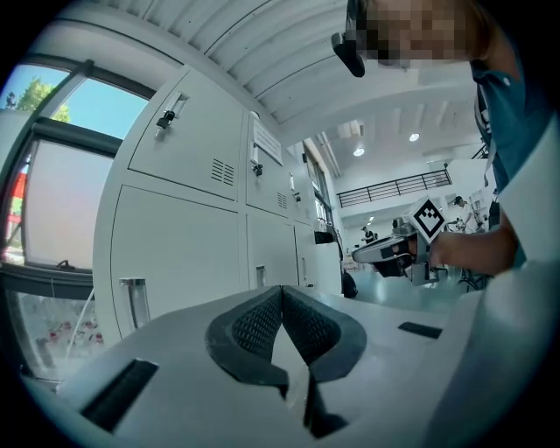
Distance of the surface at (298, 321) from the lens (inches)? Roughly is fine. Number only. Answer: 3
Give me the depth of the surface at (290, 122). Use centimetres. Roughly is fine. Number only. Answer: 155
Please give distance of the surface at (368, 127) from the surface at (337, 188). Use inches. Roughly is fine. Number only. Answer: 117
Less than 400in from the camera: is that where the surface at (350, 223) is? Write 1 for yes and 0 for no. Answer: 1
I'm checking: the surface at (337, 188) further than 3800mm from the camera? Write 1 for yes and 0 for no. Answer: 1
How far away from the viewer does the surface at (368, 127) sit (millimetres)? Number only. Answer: 3728
